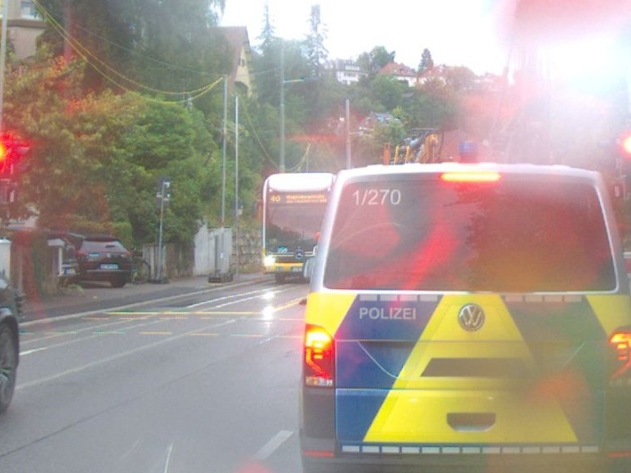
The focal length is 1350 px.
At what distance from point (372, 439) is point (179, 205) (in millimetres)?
37534

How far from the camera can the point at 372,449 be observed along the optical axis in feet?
22.9

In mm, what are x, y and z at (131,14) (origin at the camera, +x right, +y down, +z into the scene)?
(-6106, -7067, 46115)

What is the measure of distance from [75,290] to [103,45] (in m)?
14.9

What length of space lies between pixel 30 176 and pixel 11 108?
4.52ft

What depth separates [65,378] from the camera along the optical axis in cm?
1513

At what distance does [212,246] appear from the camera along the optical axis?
49252mm

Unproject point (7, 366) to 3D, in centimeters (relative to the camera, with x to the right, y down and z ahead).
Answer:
(-274, 111, 1239)

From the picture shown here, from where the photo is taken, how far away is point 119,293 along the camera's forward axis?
33992 millimetres

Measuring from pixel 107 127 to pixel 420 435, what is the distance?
24.7m

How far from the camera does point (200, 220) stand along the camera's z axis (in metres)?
46.9

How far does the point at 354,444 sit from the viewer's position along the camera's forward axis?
698cm

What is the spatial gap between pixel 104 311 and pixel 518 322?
2138 cm

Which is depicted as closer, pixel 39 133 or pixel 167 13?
pixel 39 133

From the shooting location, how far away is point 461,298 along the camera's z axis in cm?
694

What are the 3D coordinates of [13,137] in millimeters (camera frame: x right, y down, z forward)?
(-6235, -1971, 28795)

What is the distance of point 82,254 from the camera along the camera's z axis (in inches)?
1448

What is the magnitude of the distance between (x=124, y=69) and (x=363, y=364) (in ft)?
141

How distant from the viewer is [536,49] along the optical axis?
57.7 metres
